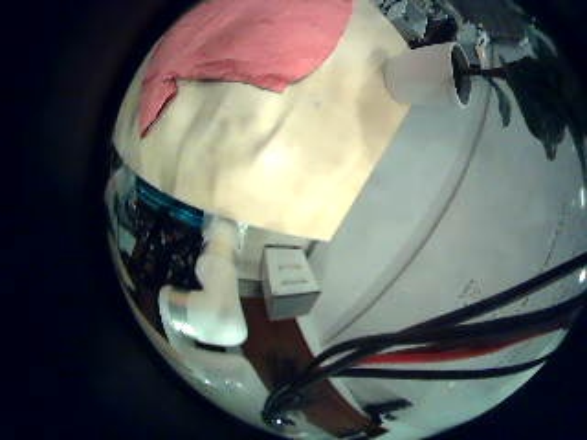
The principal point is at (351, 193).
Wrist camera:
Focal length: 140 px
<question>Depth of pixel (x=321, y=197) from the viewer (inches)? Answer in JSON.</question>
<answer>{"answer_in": 15.8}</answer>
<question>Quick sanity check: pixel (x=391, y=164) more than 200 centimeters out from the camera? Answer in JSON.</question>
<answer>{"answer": false}</answer>
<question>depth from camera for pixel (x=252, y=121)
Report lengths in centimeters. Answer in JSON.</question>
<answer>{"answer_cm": 22.8}</answer>
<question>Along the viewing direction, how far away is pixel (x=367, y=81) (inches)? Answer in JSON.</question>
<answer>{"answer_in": 12.4}</answer>
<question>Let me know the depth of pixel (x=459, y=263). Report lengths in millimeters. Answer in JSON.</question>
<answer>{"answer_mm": 506}</answer>
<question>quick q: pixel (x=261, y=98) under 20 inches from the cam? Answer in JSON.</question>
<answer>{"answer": true}</answer>
